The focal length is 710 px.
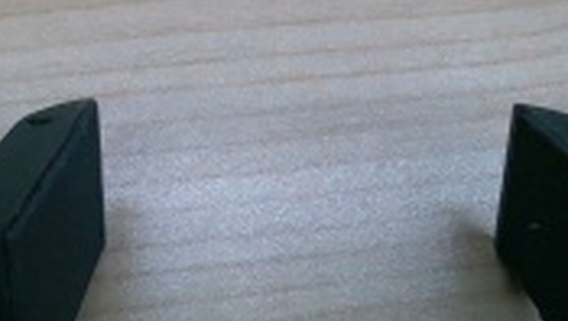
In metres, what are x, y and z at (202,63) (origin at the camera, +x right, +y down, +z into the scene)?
(-0.015, -0.017, 0.124)

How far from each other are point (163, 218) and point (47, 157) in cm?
3.8

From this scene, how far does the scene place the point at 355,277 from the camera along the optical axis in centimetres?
11.0

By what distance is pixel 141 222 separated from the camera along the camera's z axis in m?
0.111

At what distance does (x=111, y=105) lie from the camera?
0.120 meters

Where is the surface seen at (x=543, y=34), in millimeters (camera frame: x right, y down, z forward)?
(48, -23, 132)

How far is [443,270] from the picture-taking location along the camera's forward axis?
4.39 inches

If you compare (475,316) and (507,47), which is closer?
(475,316)

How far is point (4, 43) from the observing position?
4.85 inches

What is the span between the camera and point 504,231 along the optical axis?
10.6cm

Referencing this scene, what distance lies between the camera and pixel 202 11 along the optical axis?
129mm

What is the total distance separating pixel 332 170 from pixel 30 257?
6.0 cm

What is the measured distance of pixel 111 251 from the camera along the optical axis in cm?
10.9

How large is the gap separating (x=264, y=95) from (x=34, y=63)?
41mm

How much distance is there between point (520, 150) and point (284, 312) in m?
0.041

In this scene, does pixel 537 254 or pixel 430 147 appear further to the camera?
pixel 430 147

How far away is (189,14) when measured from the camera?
5.06 inches

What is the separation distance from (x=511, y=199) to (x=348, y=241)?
2.8cm

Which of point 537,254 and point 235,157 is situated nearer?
point 537,254

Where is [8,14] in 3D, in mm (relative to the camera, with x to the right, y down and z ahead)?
(-51, -27, 126)
